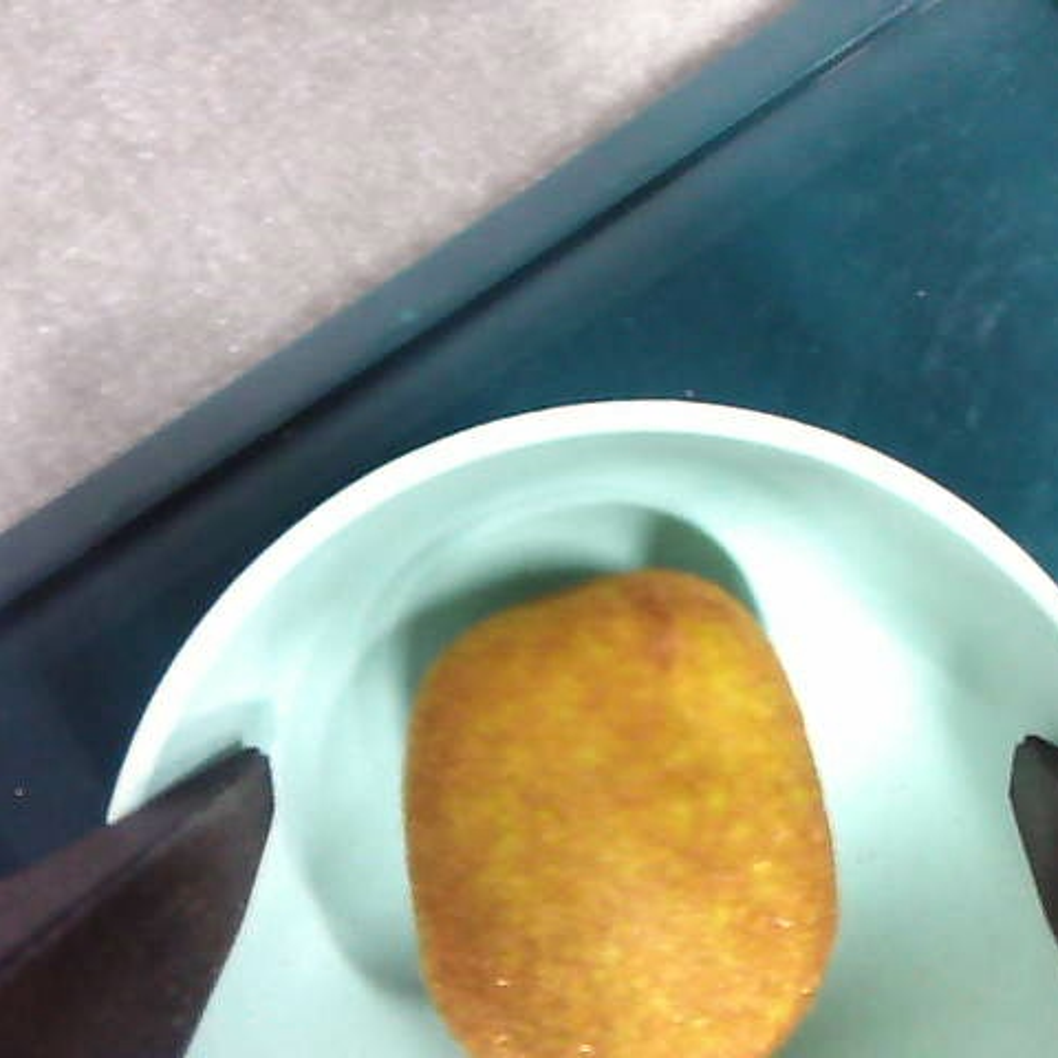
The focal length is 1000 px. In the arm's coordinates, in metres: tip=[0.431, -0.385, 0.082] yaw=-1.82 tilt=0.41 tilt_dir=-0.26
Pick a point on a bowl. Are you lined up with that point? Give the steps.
Bowl: pixel (918, 596)
Spot straight below the gripper: (655, 769)
Offset right in the image ≈ 0.039 m
Offset up in the image ≈ 0.021 m
Image right, in the arm's axes = (cos(yaw), sin(yaw)) = (cos(-1.82), sin(-1.82)) = (-0.247, -0.969)
Image up, in the arm's axes = (-sin(yaw), cos(yaw)) = (0.969, -0.247)
Move = offset right × image right + offset up × image up = 0.039 × (-0.247, -0.969) + 0.021 × (0.969, -0.247) = (0.011, -0.043) m
Target = tip + move = (0.431, -0.385) + (0.011, -0.043) = (0.442, -0.428) m
Distance to move = √(0.011² + (-0.043)²) = 0.044 m
Lined up (within 0.02 m)? 0.044 ≥ 0.02, so no
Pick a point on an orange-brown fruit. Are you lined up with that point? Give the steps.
Orange-brown fruit: pixel (618, 827)
Spot straight below the gripper: (655, 769)
Offset right in the image ≈ -0.005 m
Offset up in the image ≈ -0.006 m
Image right, in the arm's axes = (cos(yaw), sin(yaw)) = (cos(-1.82), sin(-1.82)) = (-0.247, -0.969)
Image up, in the arm's axes = (-sin(yaw), cos(yaw)) = (0.969, -0.247)
Move = offset right × image right + offset up × image up = -0.005 × (-0.247, -0.969) + (-0.006) × (0.969, -0.247) = (-0.005, 0.006) m
Target = tip + move = (0.431, -0.385) + (-0.005, 0.006) = (0.426, -0.379) m
Distance to move = √((-0.005)² + 0.006²) = 0.008 m
Lined up (within 0.02 m)? 0.008 < 0.02, so yes
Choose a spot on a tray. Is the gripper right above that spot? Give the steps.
Tray: pixel (986, 287)
Spot straight below the gripper: (655, 769)
Offset right in the image ≈ 0.058 m
Offset up in the image ≈ 0.073 m
Image right, in the arm's axes = (cos(yaw), sin(yaw)) = (cos(-1.82), sin(-1.82)) = (-0.247, -0.969)
Image up, in the arm's axes = (-sin(yaw), cos(yaw)) = (0.969, -0.247)
Move = offset right × image right + offset up × image up = 0.058 × (-0.247, -0.969) + 0.073 × (0.969, -0.247) = (0.056, -0.074) m
Target = tip + move = (0.431, -0.385) + (0.056, -0.074) = (0.487, -0.459) m
Distance to move = √(0.056² + (-0.074)²) = 0.093 m
Lined up (within 0.02 m)? 0.093 ≥ 0.02, so no
